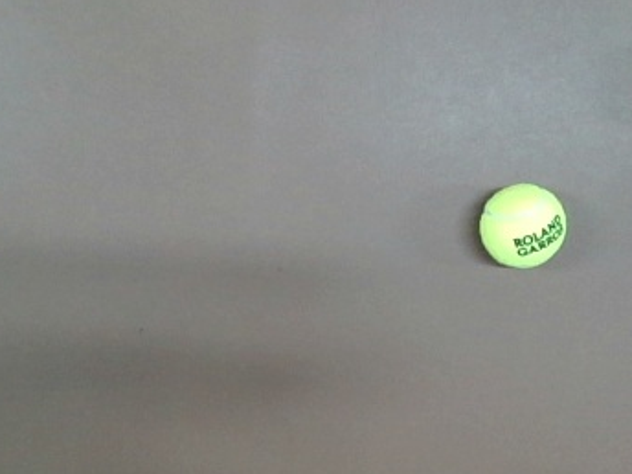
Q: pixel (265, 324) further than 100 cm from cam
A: no
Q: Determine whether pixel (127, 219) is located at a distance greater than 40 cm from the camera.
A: yes
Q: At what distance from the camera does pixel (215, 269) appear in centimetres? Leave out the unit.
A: 63.4
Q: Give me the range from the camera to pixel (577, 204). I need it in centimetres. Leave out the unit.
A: 60.2
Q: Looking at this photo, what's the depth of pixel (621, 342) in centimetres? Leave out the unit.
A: 60.9
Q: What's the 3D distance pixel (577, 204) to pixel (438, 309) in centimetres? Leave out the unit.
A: 15.0
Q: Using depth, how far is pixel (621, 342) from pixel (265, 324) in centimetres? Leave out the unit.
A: 31.7
